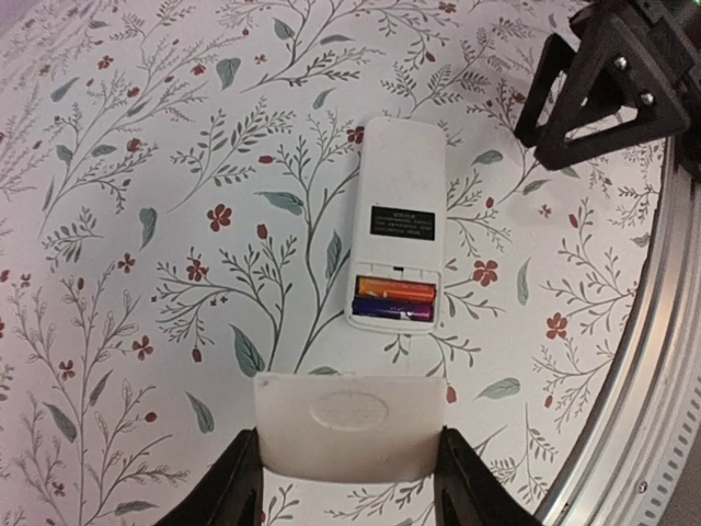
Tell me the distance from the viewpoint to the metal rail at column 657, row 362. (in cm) 21.4 centimeters
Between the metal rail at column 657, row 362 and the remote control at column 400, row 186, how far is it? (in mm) 244 millimeters
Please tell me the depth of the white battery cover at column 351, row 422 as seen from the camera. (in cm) 8.6 centimeters
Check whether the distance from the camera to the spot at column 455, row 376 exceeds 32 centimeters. no
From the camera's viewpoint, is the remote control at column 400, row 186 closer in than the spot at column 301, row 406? no
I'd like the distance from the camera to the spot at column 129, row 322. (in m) 0.201 meters
